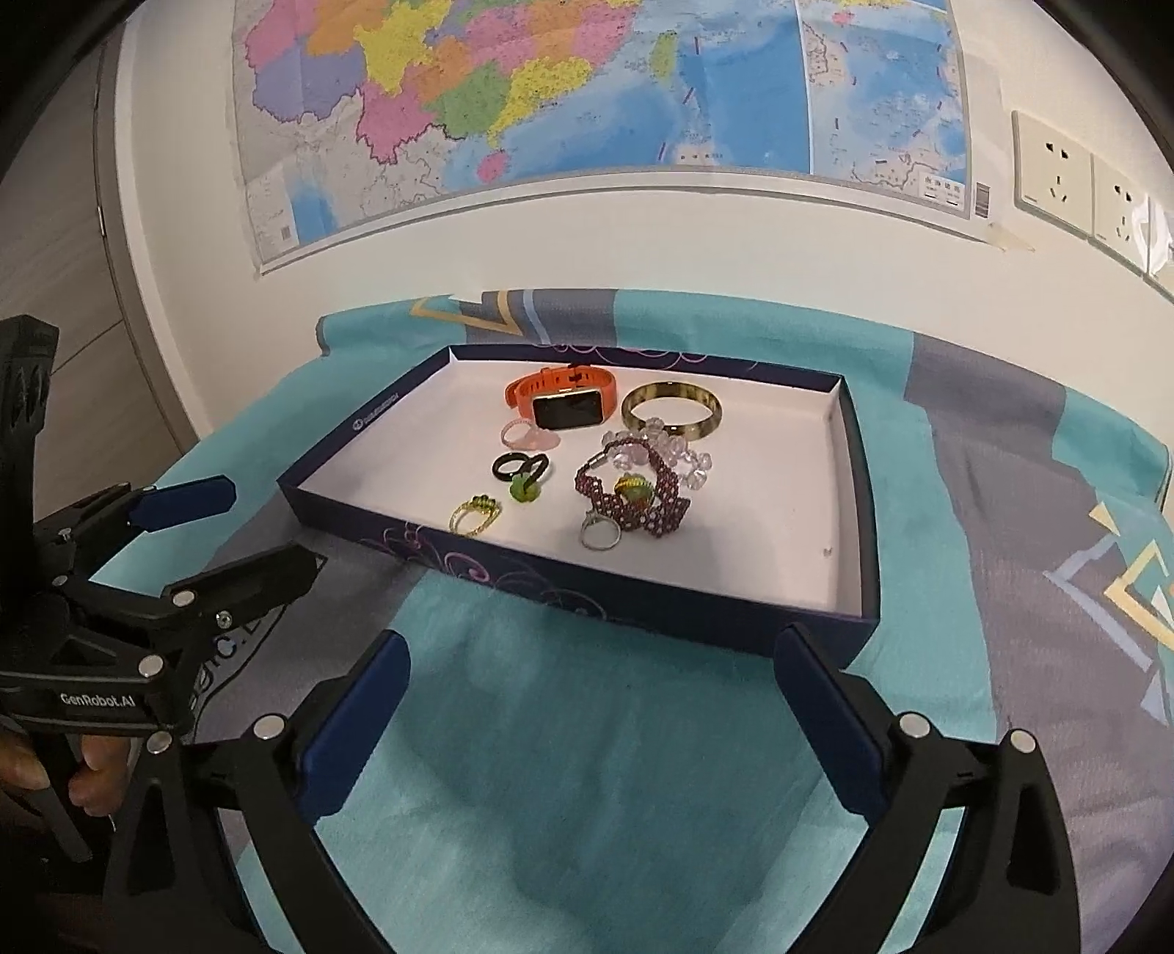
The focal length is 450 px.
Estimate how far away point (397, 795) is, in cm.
12.1
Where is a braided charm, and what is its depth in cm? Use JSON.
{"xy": [662, 514], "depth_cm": 19.8}
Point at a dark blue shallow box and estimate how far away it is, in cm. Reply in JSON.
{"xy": [662, 607], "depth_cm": 15.0}
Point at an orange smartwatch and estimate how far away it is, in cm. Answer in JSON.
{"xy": [577, 395], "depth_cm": 26.0}
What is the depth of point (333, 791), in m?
0.06
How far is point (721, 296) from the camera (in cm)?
33.4
